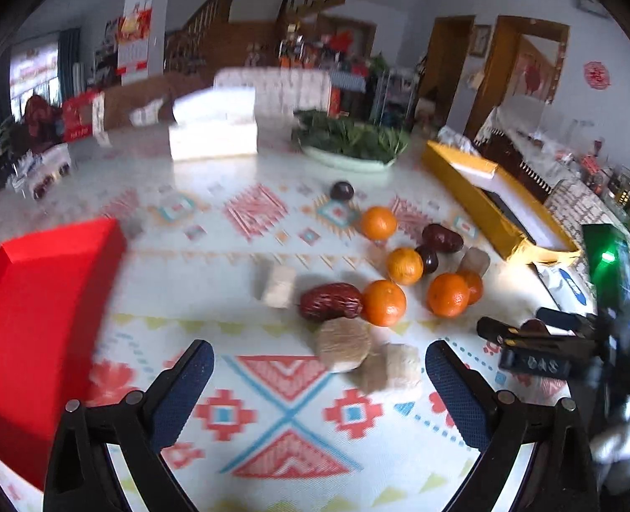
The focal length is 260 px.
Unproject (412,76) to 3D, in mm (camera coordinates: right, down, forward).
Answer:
(1410, -2677, 2909)

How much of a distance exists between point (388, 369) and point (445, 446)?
3.02 inches

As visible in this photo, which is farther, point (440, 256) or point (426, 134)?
point (426, 134)

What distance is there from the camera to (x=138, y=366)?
5.17 inches

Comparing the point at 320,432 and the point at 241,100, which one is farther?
the point at 241,100

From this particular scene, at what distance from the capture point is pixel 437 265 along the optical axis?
0.221 m

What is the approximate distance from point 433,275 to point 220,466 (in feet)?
0.774

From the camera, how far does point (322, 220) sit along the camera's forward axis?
27.0 cm

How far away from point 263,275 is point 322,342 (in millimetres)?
83

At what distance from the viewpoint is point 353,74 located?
2.240m

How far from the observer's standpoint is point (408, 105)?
321.7 cm

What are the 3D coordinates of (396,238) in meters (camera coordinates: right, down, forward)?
(0.087, -0.019, 0.265)

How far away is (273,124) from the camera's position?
523 millimetres

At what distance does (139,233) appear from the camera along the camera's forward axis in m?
0.221

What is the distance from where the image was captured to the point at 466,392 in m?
0.066

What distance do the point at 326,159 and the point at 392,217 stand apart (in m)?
0.174

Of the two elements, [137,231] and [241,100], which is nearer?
[137,231]

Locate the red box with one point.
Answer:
(46, 312)
